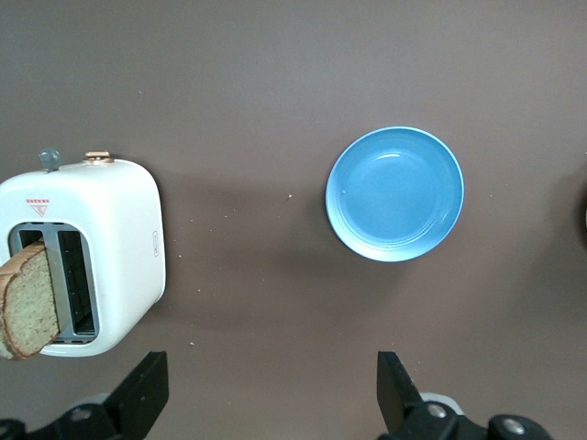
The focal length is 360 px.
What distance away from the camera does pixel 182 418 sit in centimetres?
64.6

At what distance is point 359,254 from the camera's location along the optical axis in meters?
0.54

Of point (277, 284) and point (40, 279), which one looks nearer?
point (40, 279)

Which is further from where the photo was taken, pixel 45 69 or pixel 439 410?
pixel 45 69

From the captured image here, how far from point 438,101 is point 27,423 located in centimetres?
89.5

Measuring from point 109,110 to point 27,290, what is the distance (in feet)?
0.89

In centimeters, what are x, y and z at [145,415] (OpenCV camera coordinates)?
(-5.5, 7.0, 12.8)

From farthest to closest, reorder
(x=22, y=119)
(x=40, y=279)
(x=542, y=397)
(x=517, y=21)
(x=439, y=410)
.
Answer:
1. (x=542, y=397)
2. (x=22, y=119)
3. (x=517, y=21)
4. (x=40, y=279)
5. (x=439, y=410)

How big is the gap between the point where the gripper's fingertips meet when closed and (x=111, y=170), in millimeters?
387

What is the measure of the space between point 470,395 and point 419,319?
18.4 centimetres

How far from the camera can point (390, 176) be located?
522 mm

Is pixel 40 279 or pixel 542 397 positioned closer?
pixel 40 279

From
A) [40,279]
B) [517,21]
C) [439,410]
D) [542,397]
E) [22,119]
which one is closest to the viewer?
[439,410]

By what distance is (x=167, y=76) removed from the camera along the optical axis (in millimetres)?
495

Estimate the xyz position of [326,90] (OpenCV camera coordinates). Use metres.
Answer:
(0.041, -0.188, 0.498)

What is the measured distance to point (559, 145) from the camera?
1.688 ft

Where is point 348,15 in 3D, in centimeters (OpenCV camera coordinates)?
(7.0, -28.1, 47.4)

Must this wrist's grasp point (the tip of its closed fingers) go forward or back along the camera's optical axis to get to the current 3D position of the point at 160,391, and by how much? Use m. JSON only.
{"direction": "back", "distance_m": 0.021}

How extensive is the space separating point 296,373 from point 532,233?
0.45 metres

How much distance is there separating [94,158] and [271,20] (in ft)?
0.99

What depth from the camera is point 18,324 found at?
13.92 inches

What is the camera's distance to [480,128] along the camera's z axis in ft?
1.67

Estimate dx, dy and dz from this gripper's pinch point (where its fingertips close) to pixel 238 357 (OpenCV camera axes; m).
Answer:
(-0.091, 0.167, 0.446)

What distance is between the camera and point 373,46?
1.586 ft

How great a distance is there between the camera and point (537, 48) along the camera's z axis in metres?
0.48

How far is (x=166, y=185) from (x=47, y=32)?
0.26 meters

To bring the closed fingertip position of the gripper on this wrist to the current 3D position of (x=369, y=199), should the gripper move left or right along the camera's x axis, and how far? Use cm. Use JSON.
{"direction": "right", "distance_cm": 11.9}
